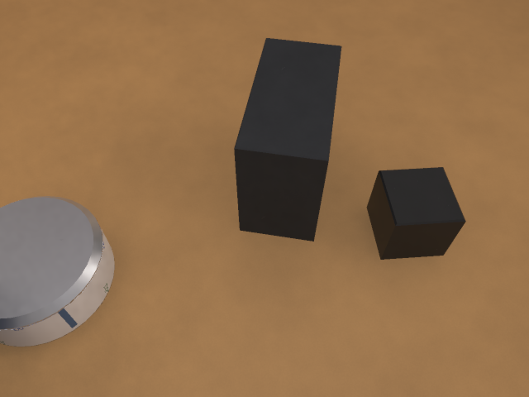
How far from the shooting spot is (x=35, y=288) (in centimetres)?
23.7

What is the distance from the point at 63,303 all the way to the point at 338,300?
155 mm

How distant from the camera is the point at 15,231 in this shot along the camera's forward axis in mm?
258

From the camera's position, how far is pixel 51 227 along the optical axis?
0.260m

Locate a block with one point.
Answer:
(413,212)

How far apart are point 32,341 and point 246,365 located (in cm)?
11.8

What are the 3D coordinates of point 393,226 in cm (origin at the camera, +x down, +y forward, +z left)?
(1.6, 26.0, -7.5)

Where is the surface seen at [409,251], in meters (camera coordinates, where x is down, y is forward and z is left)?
(0.033, 0.281, -0.091)

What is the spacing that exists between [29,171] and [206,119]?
0.453 ft

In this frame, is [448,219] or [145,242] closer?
[448,219]

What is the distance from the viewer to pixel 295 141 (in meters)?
0.238

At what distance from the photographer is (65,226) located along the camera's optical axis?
0.260m

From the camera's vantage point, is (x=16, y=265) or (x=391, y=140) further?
(x=391, y=140)

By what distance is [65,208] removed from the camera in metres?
0.268

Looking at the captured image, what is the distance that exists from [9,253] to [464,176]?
305 millimetres

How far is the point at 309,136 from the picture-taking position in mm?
240

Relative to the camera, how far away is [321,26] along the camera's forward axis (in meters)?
0.446

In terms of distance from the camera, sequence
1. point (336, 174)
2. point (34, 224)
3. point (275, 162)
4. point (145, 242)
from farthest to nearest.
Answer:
point (336, 174) > point (145, 242) > point (34, 224) > point (275, 162)
